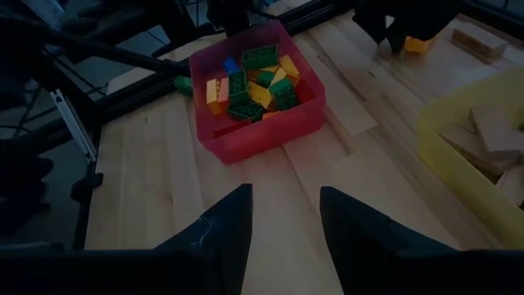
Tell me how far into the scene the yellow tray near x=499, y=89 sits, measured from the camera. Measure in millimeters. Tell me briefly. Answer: The yellow tray near x=499, y=89 has a depth from the camera of 307mm.
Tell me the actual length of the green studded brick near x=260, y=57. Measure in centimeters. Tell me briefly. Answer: The length of the green studded brick near x=260, y=57 is about 6.5cm.
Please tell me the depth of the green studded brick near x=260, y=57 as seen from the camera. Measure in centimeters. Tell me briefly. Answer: The green studded brick near x=260, y=57 lies at roughly 46.6cm from the camera.
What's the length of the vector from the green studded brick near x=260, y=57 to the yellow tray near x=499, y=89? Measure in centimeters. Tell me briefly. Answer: Between the green studded brick near x=260, y=57 and the yellow tray near x=499, y=89, the distance is 33.4cm.
